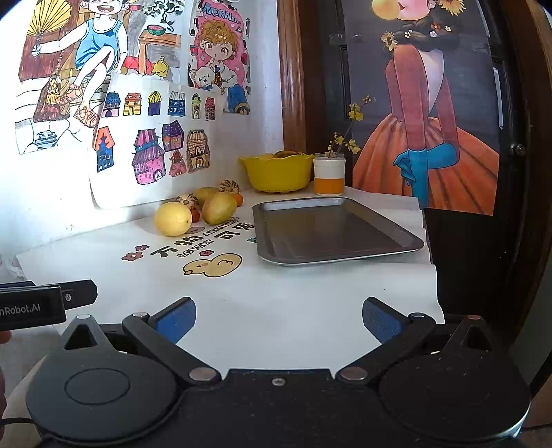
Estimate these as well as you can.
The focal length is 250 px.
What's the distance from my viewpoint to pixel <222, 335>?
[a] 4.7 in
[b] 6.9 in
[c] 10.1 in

b

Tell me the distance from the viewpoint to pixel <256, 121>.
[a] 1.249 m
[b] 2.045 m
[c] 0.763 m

c

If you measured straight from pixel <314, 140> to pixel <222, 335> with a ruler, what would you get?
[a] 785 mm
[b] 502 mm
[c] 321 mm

a

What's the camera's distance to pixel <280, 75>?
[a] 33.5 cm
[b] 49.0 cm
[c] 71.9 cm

c

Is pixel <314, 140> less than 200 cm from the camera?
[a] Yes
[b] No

a

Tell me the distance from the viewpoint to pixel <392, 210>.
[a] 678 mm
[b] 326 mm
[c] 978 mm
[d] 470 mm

d

